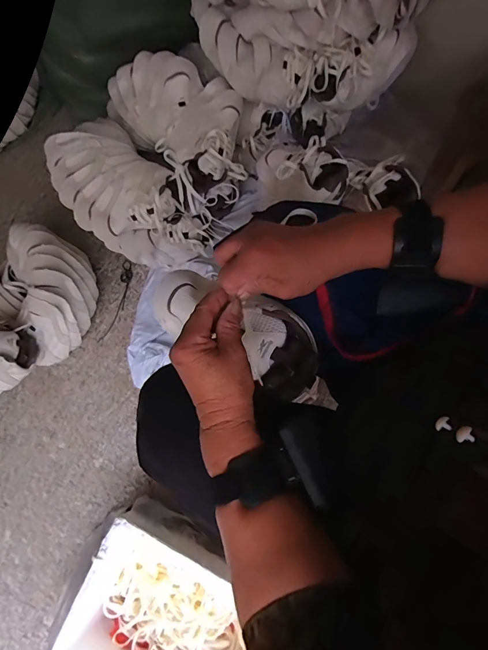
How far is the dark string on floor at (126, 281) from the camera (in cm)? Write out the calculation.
Edge pixels: (129, 261), (103, 339)
Actual size ≈ 22.2 cm
Apparent size = √((129 - 103)² + (339 - 261)²) = 82 px
Focal length ≈ 360 px
Depth = focal length · actual size / apparent size = 360 · 22.2 / 82 = 97.5 cm
